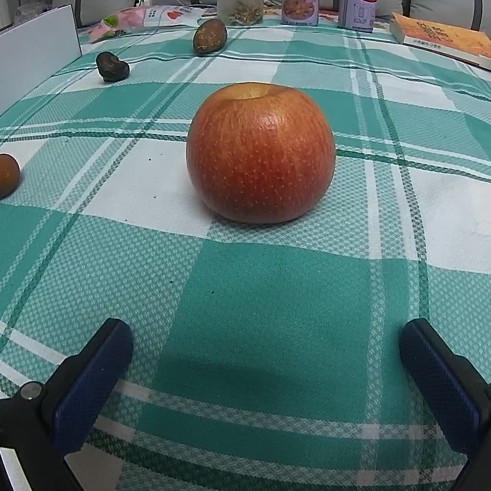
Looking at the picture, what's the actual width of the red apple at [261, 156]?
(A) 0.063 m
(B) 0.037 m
(A) 0.063 m
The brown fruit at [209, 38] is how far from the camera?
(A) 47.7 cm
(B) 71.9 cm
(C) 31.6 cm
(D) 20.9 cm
(C) 31.6 cm
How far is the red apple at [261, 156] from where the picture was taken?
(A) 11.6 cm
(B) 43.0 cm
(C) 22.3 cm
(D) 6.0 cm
(A) 11.6 cm
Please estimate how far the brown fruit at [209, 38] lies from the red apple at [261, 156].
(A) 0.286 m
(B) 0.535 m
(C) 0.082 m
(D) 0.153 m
(A) 0.286 m
